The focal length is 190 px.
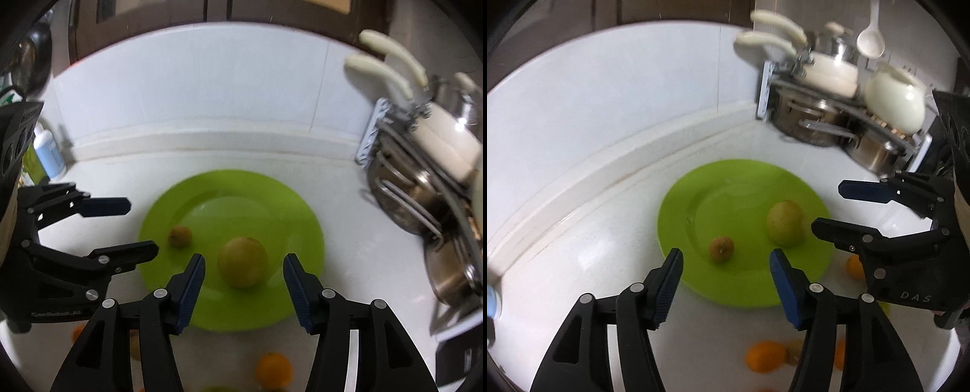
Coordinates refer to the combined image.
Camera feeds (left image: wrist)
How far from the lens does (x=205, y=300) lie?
0.534ft

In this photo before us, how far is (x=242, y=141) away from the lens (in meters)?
0.345

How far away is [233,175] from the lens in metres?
0.276

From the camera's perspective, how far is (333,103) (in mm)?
290

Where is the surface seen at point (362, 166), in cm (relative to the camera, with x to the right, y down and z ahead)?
(27.1, -9.5, 36.1)

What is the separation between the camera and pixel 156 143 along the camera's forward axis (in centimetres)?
33.5

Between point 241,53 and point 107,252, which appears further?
point 241,53

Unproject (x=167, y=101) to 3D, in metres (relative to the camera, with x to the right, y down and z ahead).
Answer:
(-0.145, -0.198, 0.284)

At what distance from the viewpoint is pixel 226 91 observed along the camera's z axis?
28.1cm

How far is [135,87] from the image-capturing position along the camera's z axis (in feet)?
0.823

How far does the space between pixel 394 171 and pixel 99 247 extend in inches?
17.86

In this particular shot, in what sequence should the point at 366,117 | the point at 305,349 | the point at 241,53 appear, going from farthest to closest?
the point at 366,117, the point at 241,53, the point at 305,349

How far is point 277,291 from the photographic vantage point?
17.2 centimetres

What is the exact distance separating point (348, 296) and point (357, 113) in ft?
1.127

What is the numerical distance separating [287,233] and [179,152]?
0.264m

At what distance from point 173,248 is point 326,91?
36.0 centimetres

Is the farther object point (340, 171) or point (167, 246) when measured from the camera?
point (340, 171)
